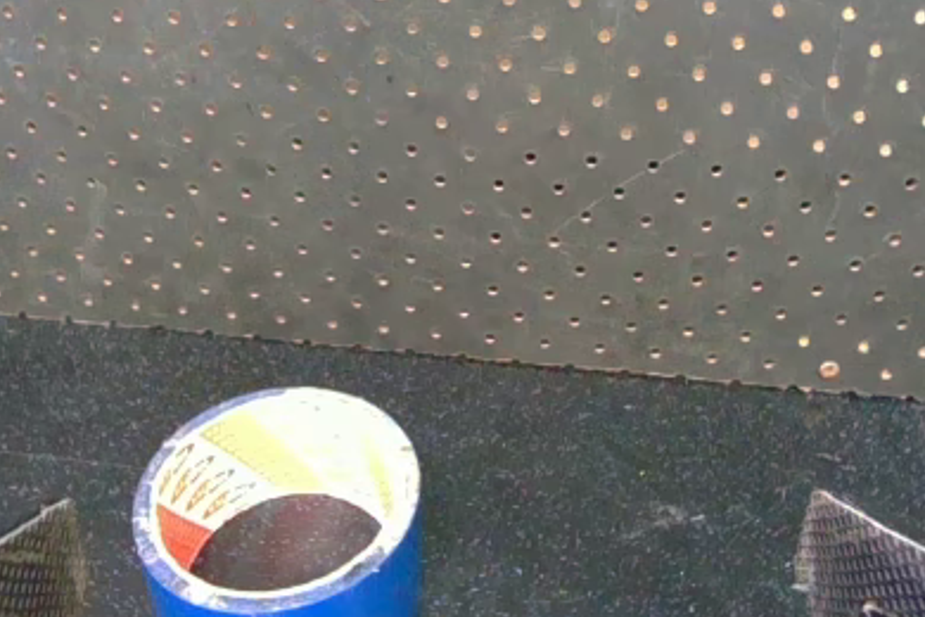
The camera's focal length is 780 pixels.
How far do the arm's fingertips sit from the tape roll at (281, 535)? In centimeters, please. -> 20.6
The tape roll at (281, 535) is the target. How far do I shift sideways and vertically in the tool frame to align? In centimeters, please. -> 6.2 to the left / 14.7 down
